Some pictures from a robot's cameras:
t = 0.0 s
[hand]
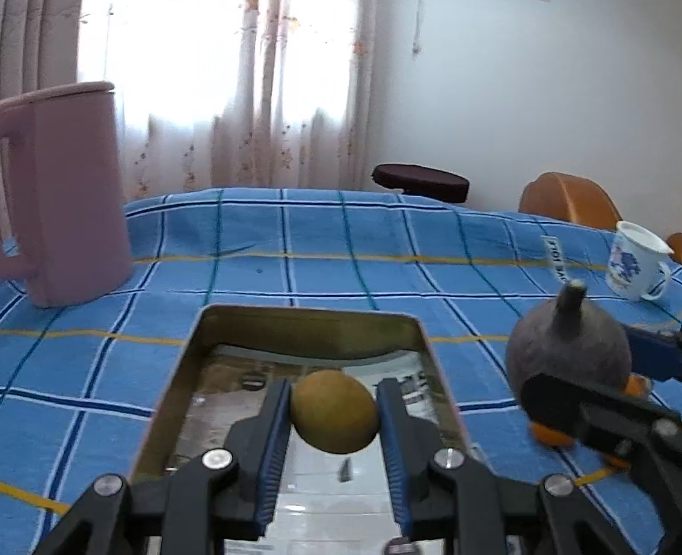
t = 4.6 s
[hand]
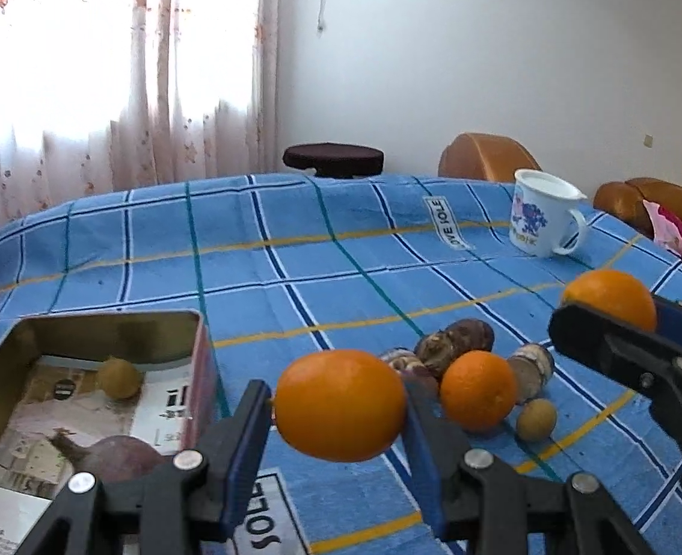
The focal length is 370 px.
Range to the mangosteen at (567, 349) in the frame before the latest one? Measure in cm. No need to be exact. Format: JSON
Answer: {"result_cm": 10}
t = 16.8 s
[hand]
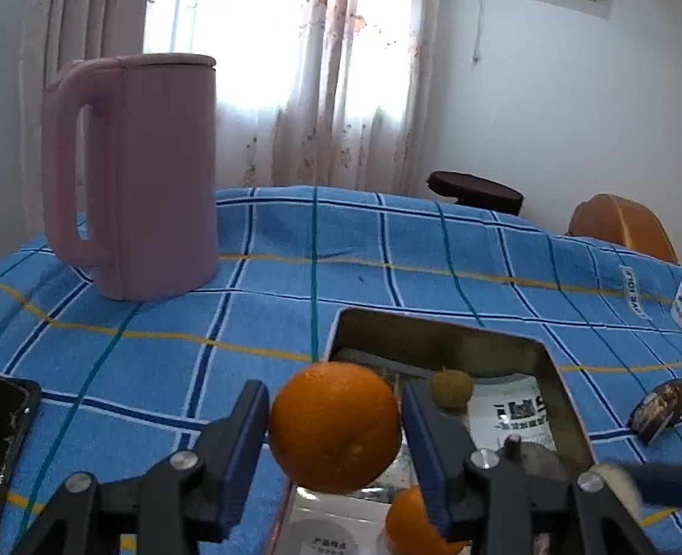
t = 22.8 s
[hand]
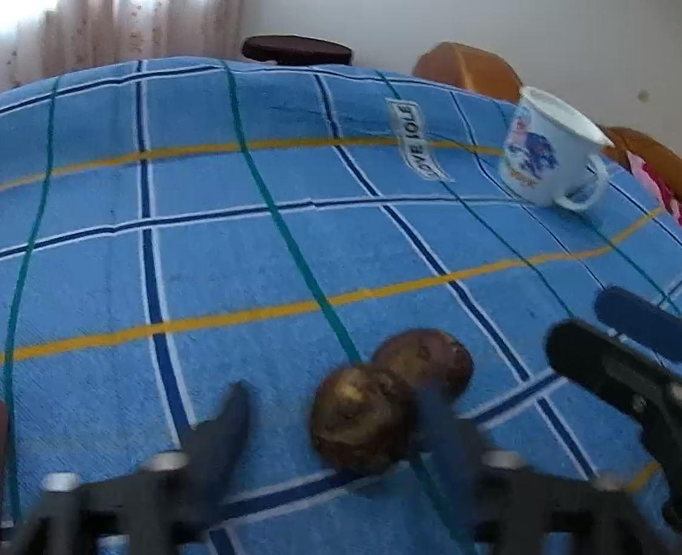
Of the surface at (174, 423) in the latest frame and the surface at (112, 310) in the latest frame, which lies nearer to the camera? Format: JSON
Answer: {"result": "surface at (174, 423) in the latest frame"}
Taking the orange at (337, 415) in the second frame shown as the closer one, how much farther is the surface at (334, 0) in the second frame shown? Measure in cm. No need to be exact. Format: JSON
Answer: {"result_cm": 192}
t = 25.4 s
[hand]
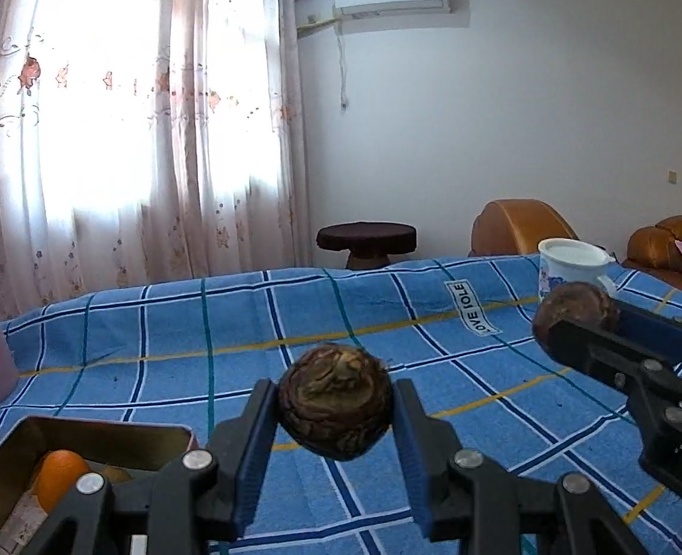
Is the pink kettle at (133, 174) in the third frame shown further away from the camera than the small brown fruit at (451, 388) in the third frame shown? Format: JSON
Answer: {"result": true}
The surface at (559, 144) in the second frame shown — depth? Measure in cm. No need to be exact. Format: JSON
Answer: {"result_cm": 216}
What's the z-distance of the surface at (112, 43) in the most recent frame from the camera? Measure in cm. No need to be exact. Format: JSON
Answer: {"result_cm": 91}
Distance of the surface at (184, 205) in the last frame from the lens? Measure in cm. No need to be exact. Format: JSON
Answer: {"result_cm": 142}
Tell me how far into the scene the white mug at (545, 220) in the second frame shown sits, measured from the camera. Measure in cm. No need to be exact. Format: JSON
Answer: {"result_cm": 42}
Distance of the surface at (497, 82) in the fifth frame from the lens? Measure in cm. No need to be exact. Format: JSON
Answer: {"result_cm": 210}
